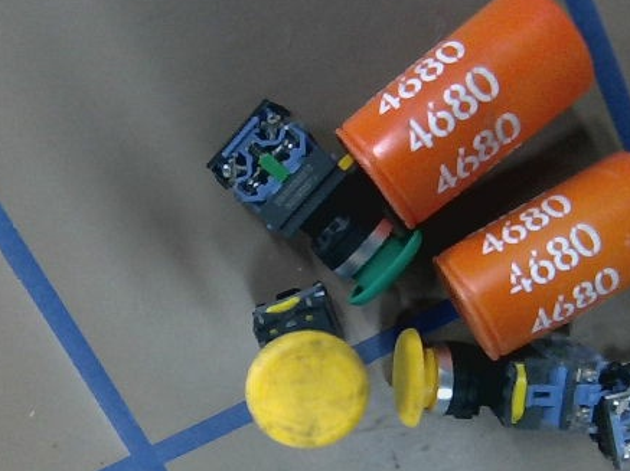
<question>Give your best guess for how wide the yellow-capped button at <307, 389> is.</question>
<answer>about 3.8 cm</answer>
